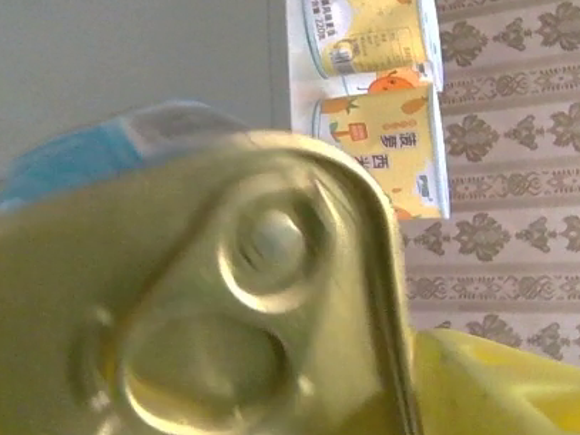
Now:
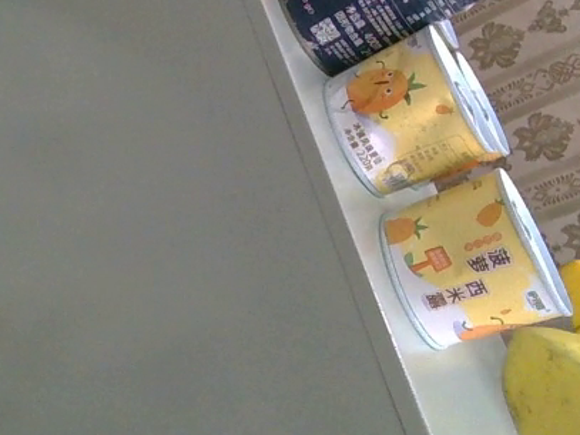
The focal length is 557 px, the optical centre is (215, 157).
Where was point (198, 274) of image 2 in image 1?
[138, 81]
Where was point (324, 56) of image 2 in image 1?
out of view
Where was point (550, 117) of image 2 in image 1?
[483, 123]
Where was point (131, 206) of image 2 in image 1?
[94, 8]
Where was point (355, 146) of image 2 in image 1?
[316, 11]
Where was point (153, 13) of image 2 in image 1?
out of view
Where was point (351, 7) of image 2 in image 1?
out of view
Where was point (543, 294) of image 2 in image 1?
[432, 180]
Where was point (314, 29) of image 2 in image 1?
out of view
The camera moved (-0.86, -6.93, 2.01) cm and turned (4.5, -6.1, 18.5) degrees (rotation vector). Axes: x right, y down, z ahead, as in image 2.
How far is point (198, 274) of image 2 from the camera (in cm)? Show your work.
Match in image 1: (138, 81)
Lens distortion: small
Corrected for the turn = (138, 81) rotated by (-4.5, 6.1, -18.5) degrees = (184, 143)
Disparity in y = 143 - 274 = -131 px
Pixels from centre = 143 - 157 = -14 px
Depth = (focal length * move down - pixels from centre * move ahead) / disparity = (557 * (-6.93) - (-14) * 2.01) / (-131) = (-3860.01 - (-28.14)) / (-131) = -3831.87 / (-131) = 29.3 cm
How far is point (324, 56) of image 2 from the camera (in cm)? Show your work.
Match in image 1: out of view, so can't triangulate
Depth ~ 30.9 cm
